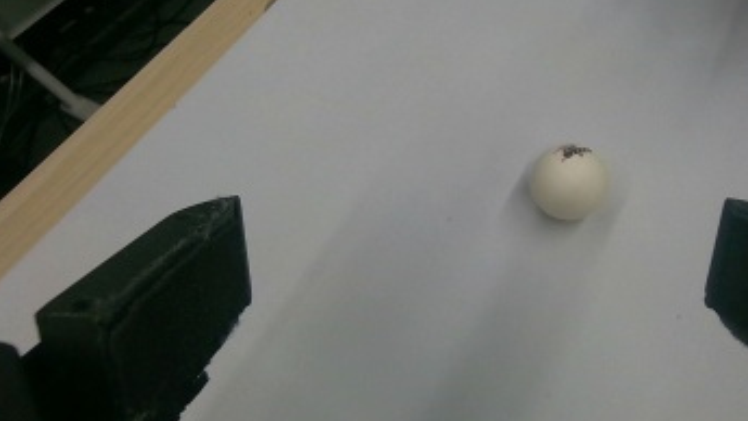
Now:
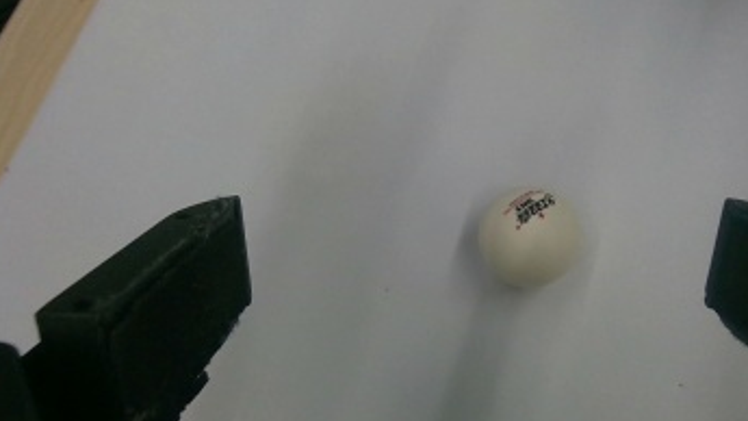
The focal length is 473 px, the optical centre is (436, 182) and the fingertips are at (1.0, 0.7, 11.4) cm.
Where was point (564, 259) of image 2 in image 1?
[595, 200]
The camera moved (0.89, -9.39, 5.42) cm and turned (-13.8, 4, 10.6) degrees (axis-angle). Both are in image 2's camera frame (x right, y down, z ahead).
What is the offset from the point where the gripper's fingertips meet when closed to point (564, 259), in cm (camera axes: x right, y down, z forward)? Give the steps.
Match in image 1: (595, 200)
Lens distortion: small
Corrected for the turn = (595, 200) rotated by (13.8, -4, -10.6) degrees = (553, 59)
Disparity in y = 59 - 259 = -200 px
Pixels from centre = 59 - 182 = -123 px
Depth = (focal length * move down - pixels from centre * move ahead) / disparity = (473 * (-9.39) - (-123) * 5.42) / (-200) = (-4441.47 - (-666.66)) / (-200) = -3774.81 / (-200) = 18.9 cm
Right of the camera = (x - centre x) * depth / focal length = (564 - 436) * 18.9 / 473 = 5.1 cm
Down from the camera = (y - centre y) * depth / focal length = (259 - 182) * 18.9 / 473 = 3.1 cm
Offset = (right, down, depth) - fingertips = (5.1, 3.1, 18.9) - (1.0, 0.7, 11.4) = (4.1, 2.4, 7.5) cm
Between the fingers? no
